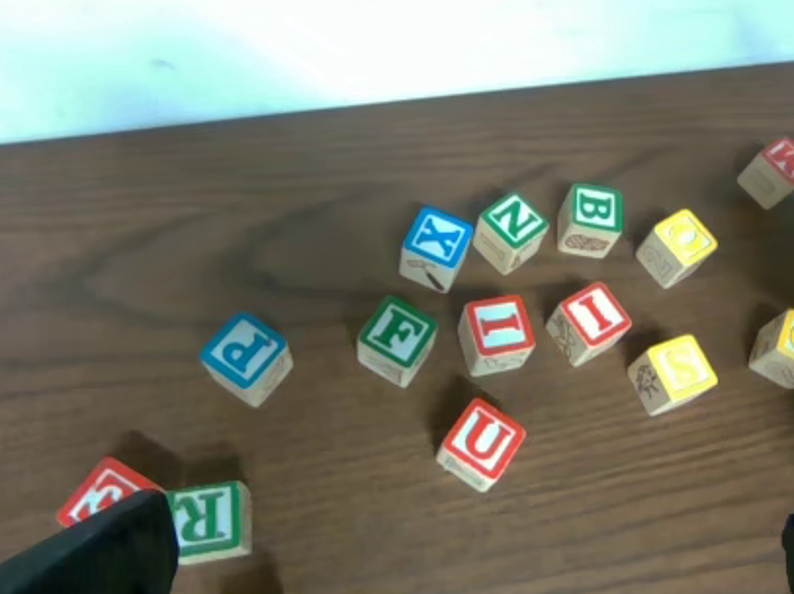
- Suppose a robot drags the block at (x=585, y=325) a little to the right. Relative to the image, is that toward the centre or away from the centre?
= away from the centre
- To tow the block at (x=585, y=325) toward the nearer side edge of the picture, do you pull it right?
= yes
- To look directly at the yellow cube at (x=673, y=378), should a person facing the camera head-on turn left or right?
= left
